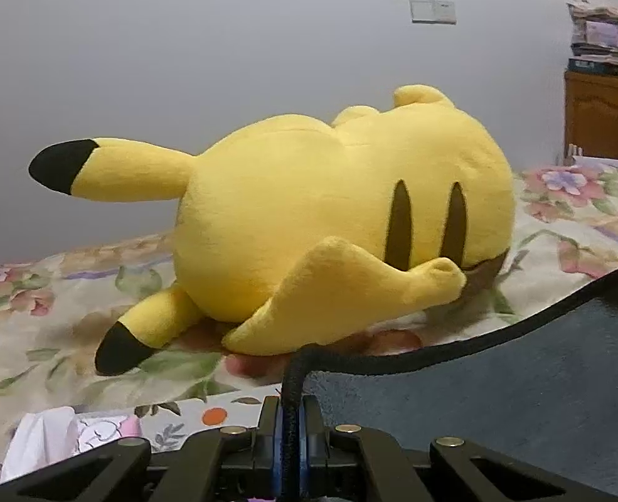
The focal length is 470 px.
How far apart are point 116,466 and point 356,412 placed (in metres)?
0.113

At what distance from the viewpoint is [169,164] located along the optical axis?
1.437ft

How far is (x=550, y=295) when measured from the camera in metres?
0.526

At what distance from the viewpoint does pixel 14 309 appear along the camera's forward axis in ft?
1.881

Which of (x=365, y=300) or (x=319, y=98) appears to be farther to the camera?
(x=319, y=98)

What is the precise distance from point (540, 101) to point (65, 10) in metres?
1.736

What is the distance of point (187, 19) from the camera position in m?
1.298

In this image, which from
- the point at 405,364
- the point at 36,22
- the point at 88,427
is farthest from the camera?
the point at 36,22

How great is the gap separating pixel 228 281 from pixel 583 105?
172.2 cm

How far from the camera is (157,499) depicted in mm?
67

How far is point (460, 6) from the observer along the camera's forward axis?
144.6cm

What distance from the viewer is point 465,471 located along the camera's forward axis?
76 mm

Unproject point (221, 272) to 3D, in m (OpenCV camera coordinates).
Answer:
(-0.081, 0.019, 0.430)

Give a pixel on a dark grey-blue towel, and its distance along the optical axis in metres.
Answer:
(541, 398), 0.211 metres

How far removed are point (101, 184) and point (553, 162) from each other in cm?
183.6

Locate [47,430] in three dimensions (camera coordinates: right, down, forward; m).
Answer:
(-0.150, 0.100, 0.223)

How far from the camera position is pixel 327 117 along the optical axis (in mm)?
1510

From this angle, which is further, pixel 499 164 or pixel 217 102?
pixel 217 102

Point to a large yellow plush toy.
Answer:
[340,223]
